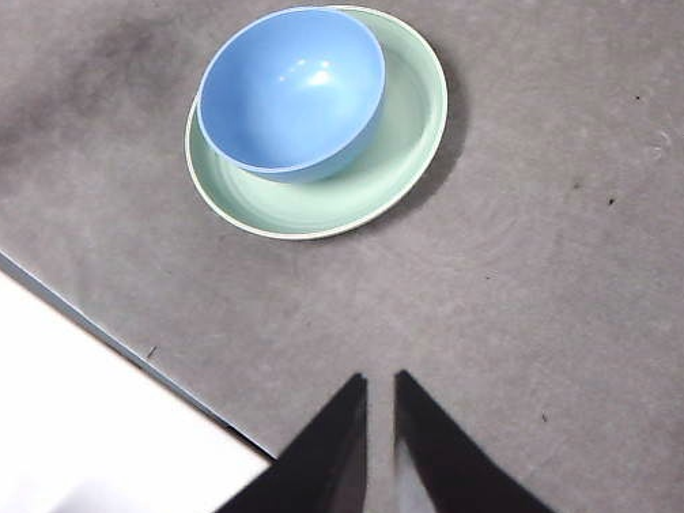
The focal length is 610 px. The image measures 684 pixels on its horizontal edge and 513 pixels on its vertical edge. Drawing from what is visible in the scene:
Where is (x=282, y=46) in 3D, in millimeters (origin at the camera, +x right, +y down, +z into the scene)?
(-45, -157, 461)

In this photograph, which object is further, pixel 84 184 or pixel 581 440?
pixel 84 184

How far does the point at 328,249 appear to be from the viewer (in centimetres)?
43.5

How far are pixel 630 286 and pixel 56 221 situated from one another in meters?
0.430

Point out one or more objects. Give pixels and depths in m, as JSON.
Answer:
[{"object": "plate", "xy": [401, 147], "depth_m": 0.442}, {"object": "bowl", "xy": [294, 89], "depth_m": 0.473}]

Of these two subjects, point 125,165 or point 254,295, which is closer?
point 254,295

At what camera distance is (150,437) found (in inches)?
16.43

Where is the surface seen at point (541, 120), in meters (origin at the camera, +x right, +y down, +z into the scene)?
(0.142, -0.097, 0.427)

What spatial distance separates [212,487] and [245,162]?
0.707 ft

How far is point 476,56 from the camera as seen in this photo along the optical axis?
462 millimetres

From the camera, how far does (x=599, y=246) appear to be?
0.386m

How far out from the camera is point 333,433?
0.314 ft

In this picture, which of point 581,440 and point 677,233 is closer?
point 581,440

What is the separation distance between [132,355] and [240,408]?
96 mm

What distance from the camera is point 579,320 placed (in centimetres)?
37.3

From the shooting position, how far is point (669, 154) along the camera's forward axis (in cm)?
39.5

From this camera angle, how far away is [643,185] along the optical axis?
1.287ft

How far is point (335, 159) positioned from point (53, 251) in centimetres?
24.7
